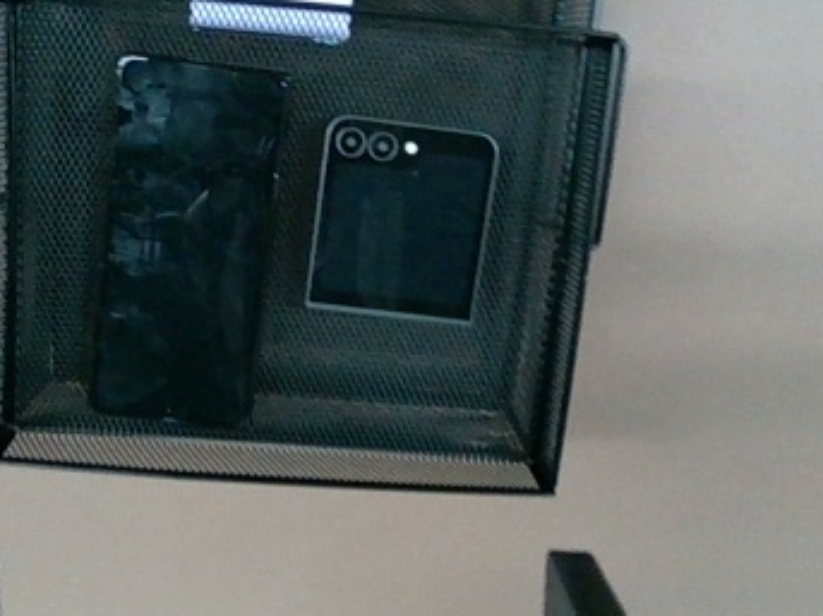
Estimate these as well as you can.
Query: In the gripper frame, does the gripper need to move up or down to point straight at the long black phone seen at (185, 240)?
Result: up
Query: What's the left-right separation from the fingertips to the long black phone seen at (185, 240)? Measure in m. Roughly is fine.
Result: left 0.05 m
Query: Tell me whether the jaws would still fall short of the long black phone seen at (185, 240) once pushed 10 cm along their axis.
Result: yes
